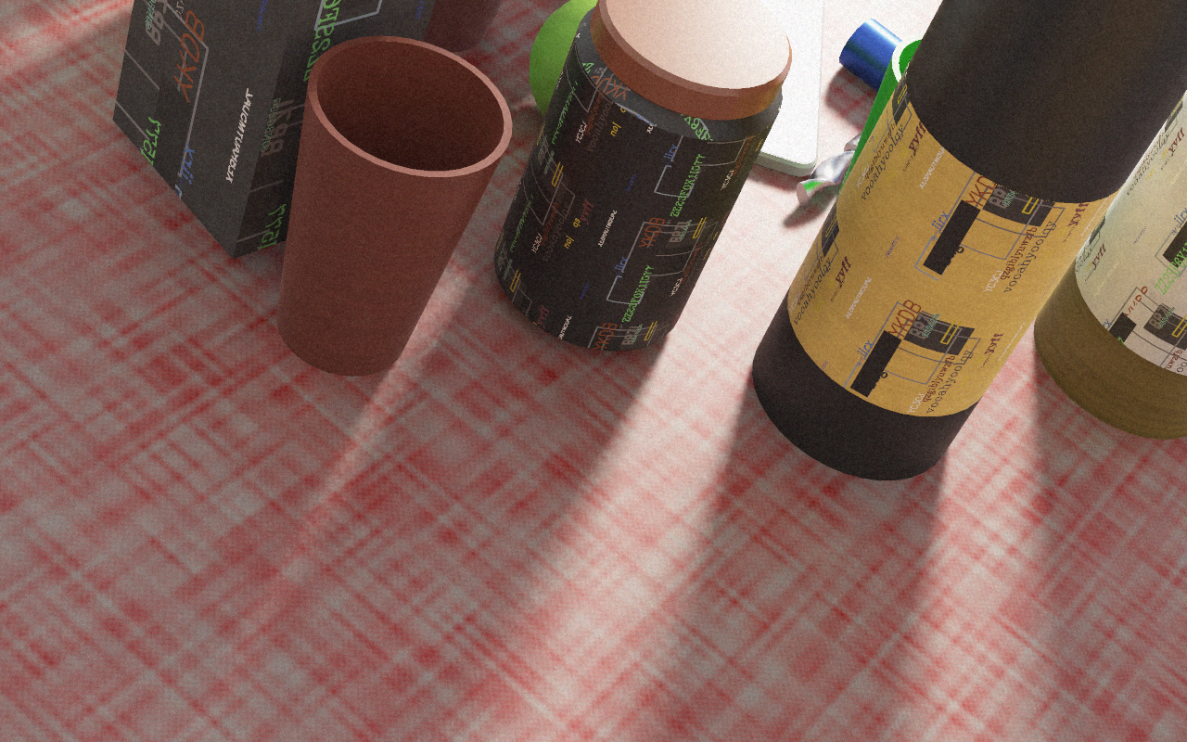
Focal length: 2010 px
(1) What's the camera depth reading for point (878,286)? Reply in plain English.
Solution: Looking through the camera, point (878,286) is about 0.739m away.
(2) Which of point (1058,383) and the cup at (378,210) is at the greater distance from the camera? Reply in plain English.
Solution: Seen from the camera, of point (1058,383) and the cup at (378,210) the further one is point (1058,383).
(3) Guess how far the jar at (640,165) is from the lens. Reply in plain English.
Solution: The range from the camera to the jar at (640,165) is 0.726m.
(4) In this picture, how far from the camera is point (457,73)? Reply in plain English.
Solution: From where the picture was taken, point (457,73) is about 0.716m away.
